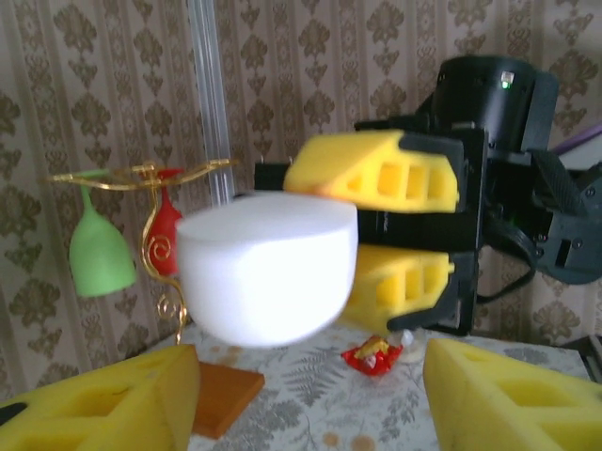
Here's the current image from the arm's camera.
1. Taking depth into account, what's the distance between the spot at pixel (x=334, y=108) and the spot at pixel (x=436, y=287)? I need it in cm. Just the number.
65.7
2. How much farther into the scene does the spot at pixel (x=334, y=108) lie than the spot at pixel (x=579, y=194)? I need it in cm. Just the number.
52.3
3. Report the depth value at the spot at pixel (x=14, y=304). I need it in cm. Just the number.
50.7
4. How far off is the spot at pixel (x=105, y=147) from whoever took this picture? I need it in cm. Just the number.
62.6
5. what depth is the spot at pixel (x=436, y=287) at
I need it in cm. Just the number.
13.1
6. Could you check if the spot at pixel (x=190, y=267) is closer to the camera than 13 centimetres? (Y/N)
Y
7. From this vantage point, how far off is the spot at pixel (x=27, y=91)? I need it in cm. Just the number.
51.9
